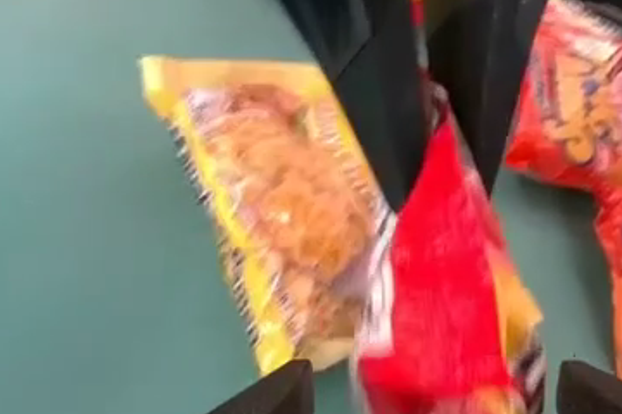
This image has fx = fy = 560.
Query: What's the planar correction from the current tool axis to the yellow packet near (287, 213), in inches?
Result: 1.8 left / 0.5 up
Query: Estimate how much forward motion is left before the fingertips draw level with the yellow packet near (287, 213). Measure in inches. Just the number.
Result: 3.7
